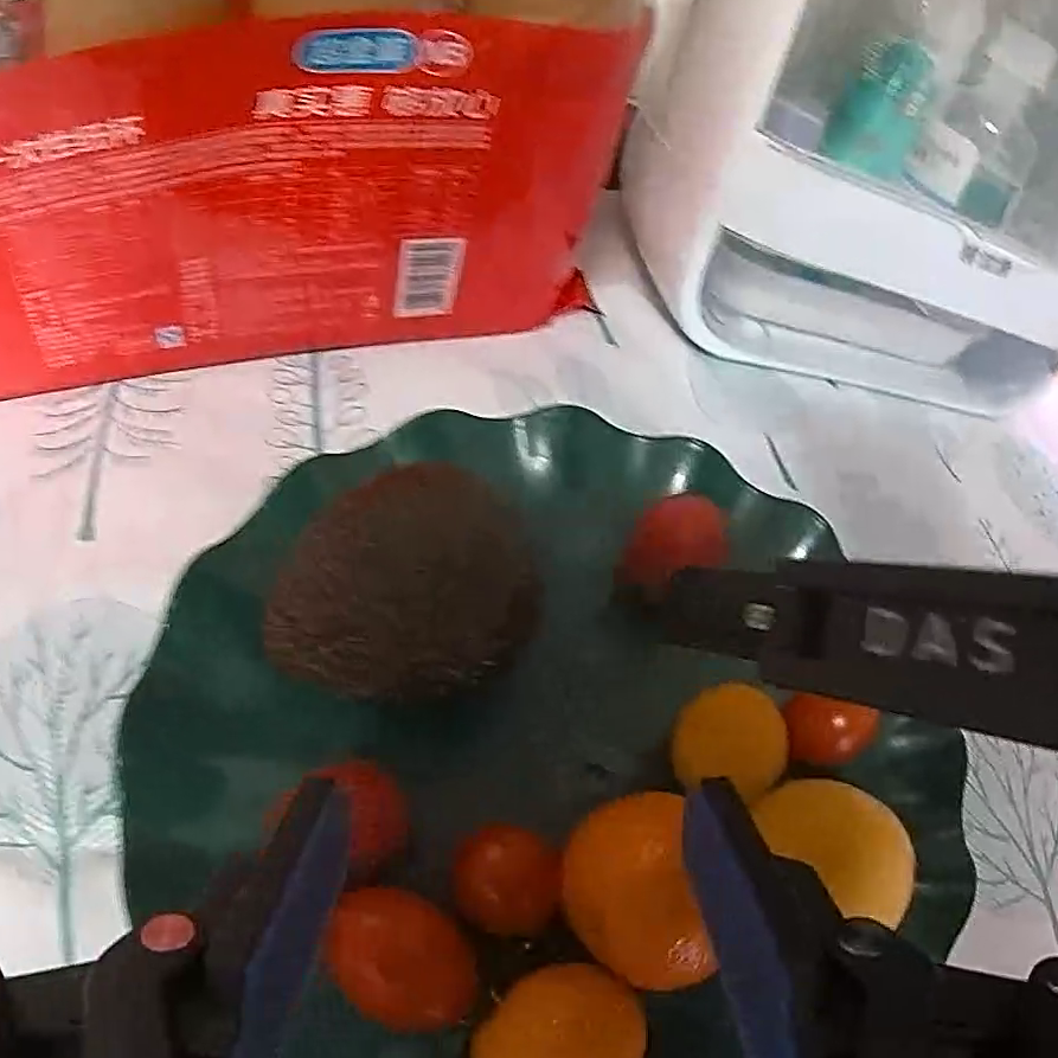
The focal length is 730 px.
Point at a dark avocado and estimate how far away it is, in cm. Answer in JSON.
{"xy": [398, 584], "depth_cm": 16.6}
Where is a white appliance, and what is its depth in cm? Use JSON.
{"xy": [889, 199], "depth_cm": 21.9}
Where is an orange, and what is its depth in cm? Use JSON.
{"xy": [629, 902], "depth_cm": 14.5}
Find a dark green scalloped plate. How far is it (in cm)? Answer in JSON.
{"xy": [203, 636], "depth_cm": 18.4}
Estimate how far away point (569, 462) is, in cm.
23.9
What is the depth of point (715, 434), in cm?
29.2
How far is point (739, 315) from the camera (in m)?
0.31
